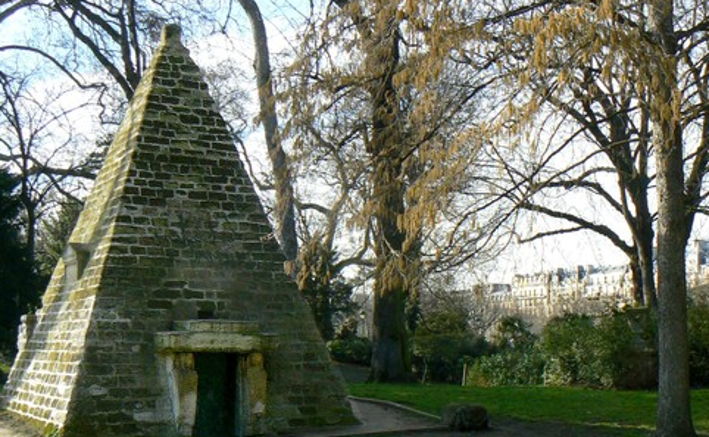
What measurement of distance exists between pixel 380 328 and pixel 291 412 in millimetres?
9055

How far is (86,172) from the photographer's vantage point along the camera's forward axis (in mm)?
26777

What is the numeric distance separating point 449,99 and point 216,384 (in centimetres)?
500

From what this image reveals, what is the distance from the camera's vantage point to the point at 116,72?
22314 mm

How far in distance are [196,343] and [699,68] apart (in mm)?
7089

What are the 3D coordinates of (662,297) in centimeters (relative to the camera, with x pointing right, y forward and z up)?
(372, 1056, -96)

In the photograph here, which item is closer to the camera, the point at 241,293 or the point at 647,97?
the point at 647,97

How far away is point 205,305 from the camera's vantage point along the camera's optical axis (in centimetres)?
1247

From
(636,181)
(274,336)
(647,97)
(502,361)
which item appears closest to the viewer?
(647,97)

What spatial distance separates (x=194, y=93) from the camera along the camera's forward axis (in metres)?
13.6

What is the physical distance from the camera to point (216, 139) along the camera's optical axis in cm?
1341

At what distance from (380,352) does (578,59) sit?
13571 mm

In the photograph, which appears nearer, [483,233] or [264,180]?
[483,233]

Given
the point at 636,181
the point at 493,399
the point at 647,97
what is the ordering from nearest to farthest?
the point at 647,97, the point at 493,399, the point at 636,181

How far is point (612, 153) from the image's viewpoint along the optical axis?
48.4 ft

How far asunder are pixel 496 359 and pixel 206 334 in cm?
1296

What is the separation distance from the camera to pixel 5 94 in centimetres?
2442

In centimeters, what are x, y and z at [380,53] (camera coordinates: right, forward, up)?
(37, 1271, 235)

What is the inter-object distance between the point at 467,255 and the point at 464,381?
1515cm

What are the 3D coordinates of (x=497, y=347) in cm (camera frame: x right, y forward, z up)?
(454, 2787, -410)

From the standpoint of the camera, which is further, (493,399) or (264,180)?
(264,180)

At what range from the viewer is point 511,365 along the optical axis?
22.7m

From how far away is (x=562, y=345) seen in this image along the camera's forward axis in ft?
66.4
